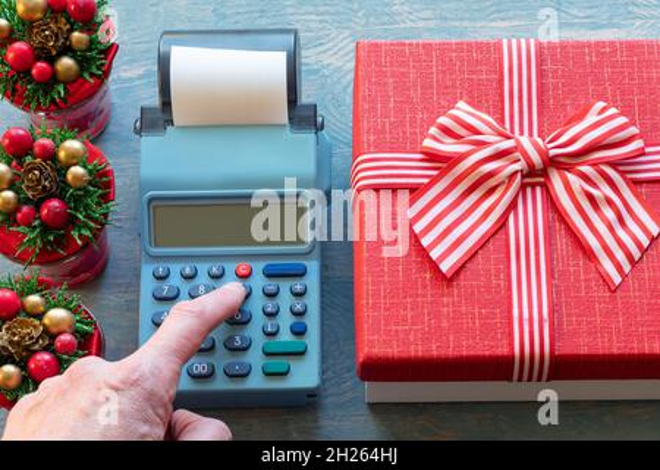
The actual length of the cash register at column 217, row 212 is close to 20.4 cm.
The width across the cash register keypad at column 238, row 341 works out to 8.5 cm.
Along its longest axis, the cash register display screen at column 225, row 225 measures 8.4 cm.
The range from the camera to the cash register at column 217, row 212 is 84.1 cm.
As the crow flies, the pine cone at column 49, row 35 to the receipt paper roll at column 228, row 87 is 10.0 cm.
